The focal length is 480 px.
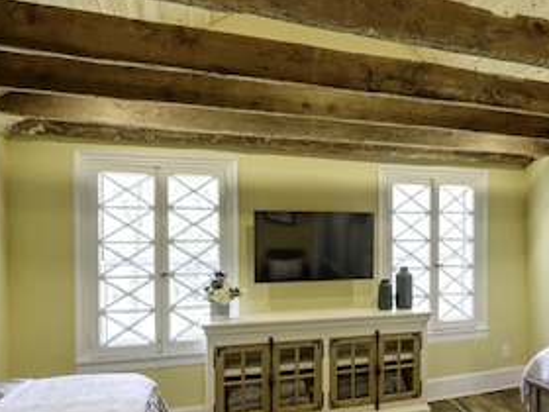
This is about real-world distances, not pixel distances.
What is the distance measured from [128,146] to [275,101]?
1.52 metres

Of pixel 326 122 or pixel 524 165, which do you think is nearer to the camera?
pixel 326 122

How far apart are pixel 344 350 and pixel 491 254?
5.61 ft

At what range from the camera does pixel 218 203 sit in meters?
3.91

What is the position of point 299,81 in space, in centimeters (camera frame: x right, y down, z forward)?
(14, -54, 222)

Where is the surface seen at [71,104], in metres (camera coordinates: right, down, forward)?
(-1.08, -0.56, 3.22)

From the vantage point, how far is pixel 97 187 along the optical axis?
3.87 m

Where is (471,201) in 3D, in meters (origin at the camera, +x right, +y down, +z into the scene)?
(1.83, -0.05, 4.12)

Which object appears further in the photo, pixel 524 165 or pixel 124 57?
pixel 524 165

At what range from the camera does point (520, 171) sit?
416cm

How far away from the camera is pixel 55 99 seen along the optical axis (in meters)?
3.24

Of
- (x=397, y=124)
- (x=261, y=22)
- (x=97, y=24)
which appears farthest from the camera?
(x=261, y=22)

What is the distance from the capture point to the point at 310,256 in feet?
12.6

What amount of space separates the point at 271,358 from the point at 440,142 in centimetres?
198

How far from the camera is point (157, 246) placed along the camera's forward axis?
12.7 feet

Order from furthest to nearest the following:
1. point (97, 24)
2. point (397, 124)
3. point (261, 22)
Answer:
1. point (261, 22)
2. point (397, 124)
3. point (97, 24)

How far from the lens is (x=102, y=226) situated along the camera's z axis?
387cm

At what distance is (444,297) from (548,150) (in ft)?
5.07

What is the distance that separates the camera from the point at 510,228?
413 cm

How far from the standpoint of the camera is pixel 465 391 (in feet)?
12.9

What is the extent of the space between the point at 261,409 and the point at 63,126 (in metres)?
2.33

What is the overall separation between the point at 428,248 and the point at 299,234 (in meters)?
1.19

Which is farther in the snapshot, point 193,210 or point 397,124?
point 193,210
